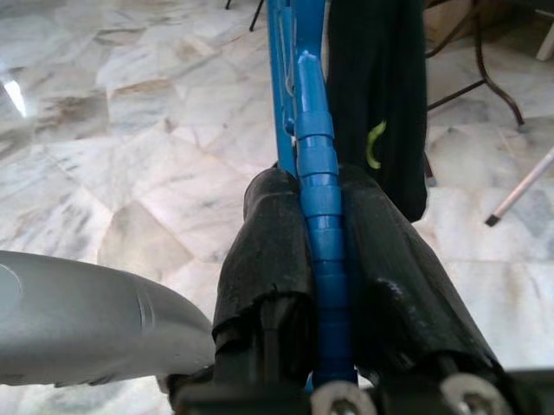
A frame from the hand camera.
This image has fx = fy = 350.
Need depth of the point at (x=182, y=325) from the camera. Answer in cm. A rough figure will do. 34 cm
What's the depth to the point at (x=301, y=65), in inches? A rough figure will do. 4 in
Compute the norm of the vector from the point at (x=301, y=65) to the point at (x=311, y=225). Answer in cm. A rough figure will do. 5 cm
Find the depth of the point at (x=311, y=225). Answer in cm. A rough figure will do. 7 cm
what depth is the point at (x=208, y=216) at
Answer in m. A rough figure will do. 1.06 m
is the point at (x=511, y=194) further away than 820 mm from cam yes
